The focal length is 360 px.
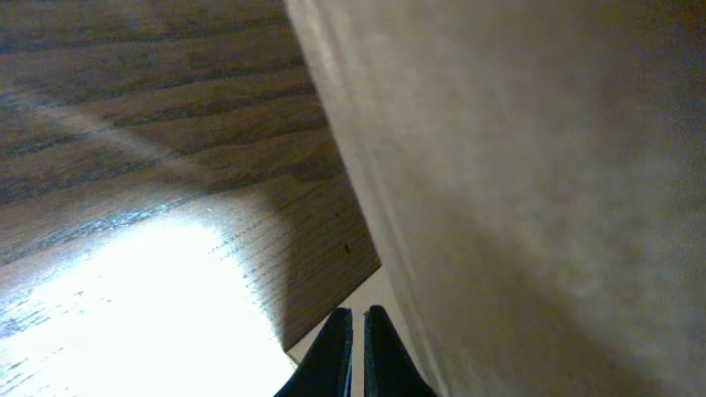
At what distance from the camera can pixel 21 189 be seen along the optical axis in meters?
0.09

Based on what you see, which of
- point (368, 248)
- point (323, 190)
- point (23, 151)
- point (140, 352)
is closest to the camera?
point (23, 151)

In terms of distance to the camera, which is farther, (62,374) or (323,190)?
(323,190)

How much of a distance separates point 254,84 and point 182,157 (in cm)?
3.5

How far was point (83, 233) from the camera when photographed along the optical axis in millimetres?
99

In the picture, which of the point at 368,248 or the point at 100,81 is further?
the point at 368,248

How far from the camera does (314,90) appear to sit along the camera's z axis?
145 millimetres

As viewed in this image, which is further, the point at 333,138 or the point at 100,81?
the point at 333,138

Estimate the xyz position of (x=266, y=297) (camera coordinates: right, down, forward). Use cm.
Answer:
(-3.6, 4.0, 14.5)

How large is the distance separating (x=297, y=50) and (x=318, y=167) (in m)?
0.05

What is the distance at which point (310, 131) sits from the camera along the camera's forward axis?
0.478ft

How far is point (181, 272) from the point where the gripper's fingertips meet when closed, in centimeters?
6.3

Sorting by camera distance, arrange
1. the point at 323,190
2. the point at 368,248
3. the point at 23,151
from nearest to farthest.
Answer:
the point at 23,151 < the point at 323,190 < the point at 368,248

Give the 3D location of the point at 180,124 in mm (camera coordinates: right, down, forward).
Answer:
(-55, -24, 111)

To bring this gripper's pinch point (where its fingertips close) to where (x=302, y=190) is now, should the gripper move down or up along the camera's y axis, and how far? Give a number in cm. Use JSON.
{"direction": "up", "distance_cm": 3.7}

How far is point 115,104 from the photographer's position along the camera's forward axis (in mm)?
99

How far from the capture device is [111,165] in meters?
0.10

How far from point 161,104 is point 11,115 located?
34 mm

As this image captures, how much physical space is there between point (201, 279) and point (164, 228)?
23 mm

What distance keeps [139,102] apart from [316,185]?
0.234 feet

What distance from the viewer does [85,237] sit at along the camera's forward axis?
0.10 m

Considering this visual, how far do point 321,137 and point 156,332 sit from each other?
93mm

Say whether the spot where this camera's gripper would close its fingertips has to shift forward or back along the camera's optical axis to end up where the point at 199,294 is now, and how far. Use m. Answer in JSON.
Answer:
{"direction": "forward", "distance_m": 0.031}

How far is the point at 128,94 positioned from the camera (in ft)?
0.33

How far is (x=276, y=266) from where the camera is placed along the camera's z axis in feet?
0.48

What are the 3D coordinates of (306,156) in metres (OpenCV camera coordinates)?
(-0.020, -0.018, 0.146)

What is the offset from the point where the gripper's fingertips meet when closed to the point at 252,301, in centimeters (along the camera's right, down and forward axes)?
(-4.0, 0.7, 4.6)
